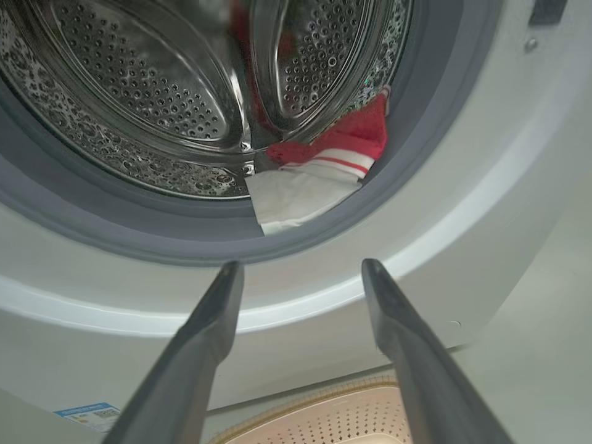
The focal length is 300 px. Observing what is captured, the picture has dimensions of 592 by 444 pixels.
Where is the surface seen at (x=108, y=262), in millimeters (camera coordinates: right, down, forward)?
(-133, 29, 211)

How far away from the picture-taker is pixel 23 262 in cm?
19.4

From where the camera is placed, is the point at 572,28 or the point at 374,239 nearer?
the point at 572,28

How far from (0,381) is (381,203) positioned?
0.386 metres

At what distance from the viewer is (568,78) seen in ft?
0.549

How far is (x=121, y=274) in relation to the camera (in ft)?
0.723

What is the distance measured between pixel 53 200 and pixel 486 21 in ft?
0.828

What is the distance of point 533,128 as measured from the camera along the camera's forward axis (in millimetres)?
185

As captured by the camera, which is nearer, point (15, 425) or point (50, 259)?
point (50, 259)

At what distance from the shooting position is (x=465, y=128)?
19.3 centimetres

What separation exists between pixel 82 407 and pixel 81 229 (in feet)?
0.894

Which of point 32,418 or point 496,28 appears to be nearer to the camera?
point 496,28

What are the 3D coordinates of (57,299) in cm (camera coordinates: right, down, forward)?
(-17.5, 5.7, 21.5)

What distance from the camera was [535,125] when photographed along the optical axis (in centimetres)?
18.4

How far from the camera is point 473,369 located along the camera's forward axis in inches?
18.82

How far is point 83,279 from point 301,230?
0.535ft

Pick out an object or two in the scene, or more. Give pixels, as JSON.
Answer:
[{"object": "drum", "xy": [150, 92]}]

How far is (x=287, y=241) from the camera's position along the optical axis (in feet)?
0.776
